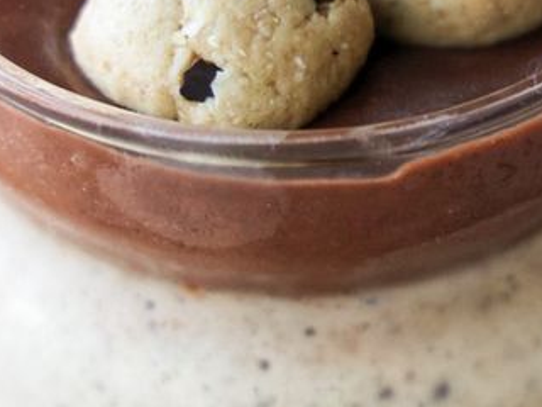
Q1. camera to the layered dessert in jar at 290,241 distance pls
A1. About 32.0cm.

